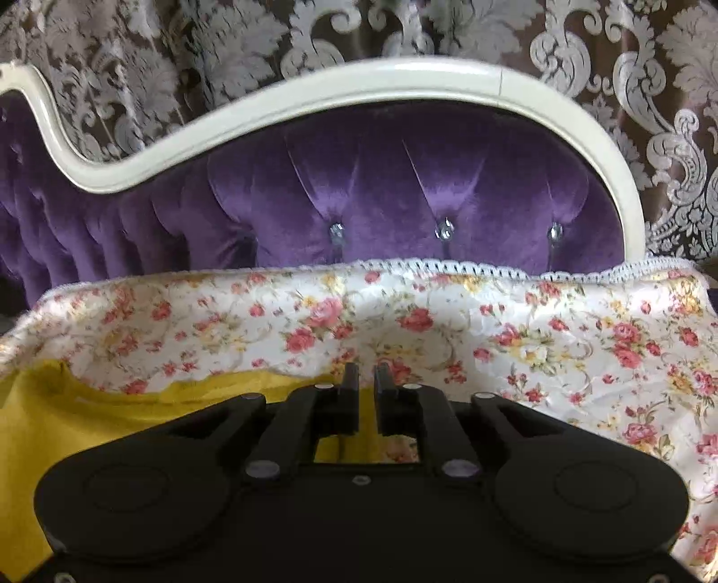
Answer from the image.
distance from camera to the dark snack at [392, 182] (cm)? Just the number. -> not visible
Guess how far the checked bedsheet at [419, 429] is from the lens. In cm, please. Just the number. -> can't see any checked bedsheet
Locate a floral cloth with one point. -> [561, 341]
